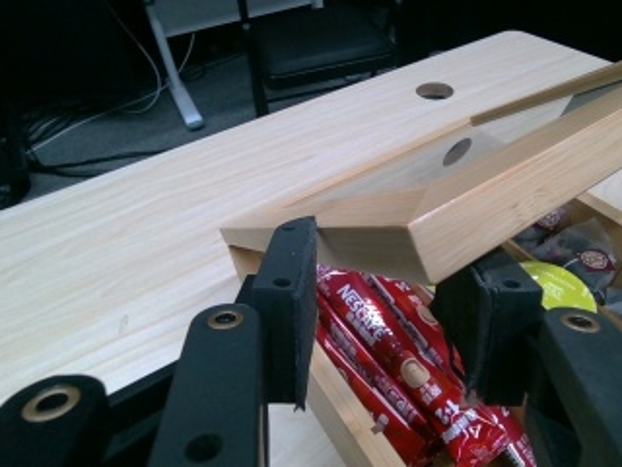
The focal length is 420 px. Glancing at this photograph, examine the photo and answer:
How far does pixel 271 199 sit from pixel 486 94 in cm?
32.7

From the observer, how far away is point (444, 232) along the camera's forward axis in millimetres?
77

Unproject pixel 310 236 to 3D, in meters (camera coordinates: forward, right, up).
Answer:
(0.098, 0.000, -0.001)

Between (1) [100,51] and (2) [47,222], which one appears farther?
(1) [100,51]

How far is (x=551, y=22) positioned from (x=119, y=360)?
1.48 metres

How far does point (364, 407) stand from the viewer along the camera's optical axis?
0.21 metres

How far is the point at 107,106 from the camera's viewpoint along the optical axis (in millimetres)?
2030

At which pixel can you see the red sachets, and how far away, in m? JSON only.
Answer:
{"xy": [393, 370], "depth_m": 0.207}

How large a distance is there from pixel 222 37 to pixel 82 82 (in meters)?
0.88

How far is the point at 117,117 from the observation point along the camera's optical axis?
1951mm

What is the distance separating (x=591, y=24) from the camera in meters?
1.11

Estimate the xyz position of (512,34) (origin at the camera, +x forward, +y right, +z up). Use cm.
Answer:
(66.5, 33.1, 32.8)

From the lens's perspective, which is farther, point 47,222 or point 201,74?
point 201,74

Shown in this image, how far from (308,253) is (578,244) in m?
0.25

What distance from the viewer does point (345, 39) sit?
1.24 meters

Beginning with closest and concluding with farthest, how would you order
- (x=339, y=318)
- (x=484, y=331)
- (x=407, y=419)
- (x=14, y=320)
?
(x=484, y=331) → (x=407, y=419) → (x=339, y=318) → (x=14, y=320)

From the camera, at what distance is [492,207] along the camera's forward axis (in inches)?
3.10

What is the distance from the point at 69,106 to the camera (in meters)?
2.07
